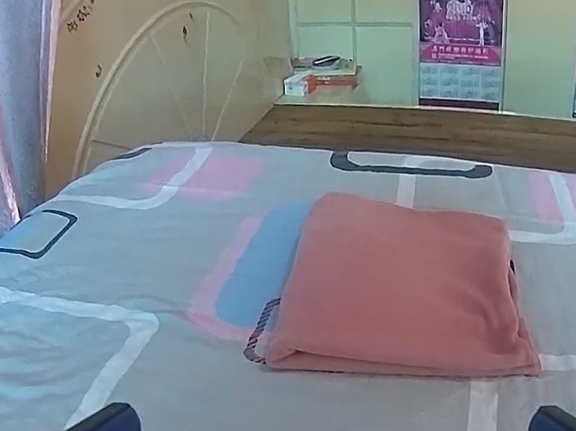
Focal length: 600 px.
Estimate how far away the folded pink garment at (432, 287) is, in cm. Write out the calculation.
True size ≈ 23.6 cm
Edge pixels: (285, 280), (518, 292)
Size in the image = √((518 - 285)² + (292 - 280)²) = 233 px
Depth = focal length · true size / size in the image = 600 · 23.6 / 233 = 60.8 cm
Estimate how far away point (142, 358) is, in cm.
55.4
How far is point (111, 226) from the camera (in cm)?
75.3
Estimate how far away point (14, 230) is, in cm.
73.6
